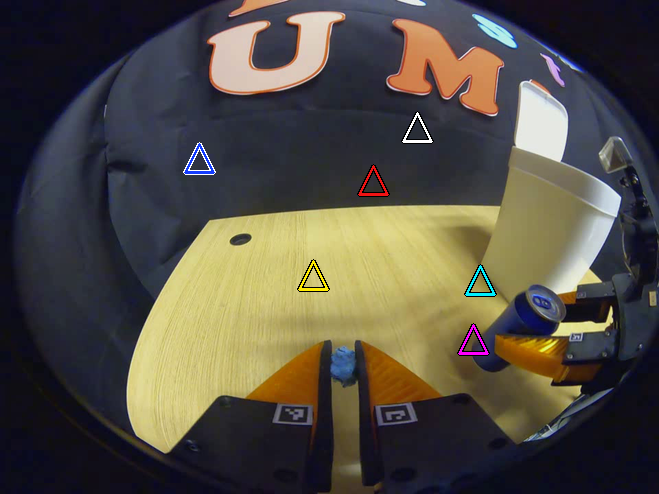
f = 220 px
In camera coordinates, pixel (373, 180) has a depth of 21.0 inches.
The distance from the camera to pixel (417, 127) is 17.0 inches.
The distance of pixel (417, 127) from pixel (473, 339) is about 20.6 inches.
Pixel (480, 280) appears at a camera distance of 13.6 inches.
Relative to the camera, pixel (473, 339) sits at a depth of 9.5 inches.
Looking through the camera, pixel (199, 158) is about 16.1 inches away.
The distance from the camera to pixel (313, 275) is 15.1 inches.
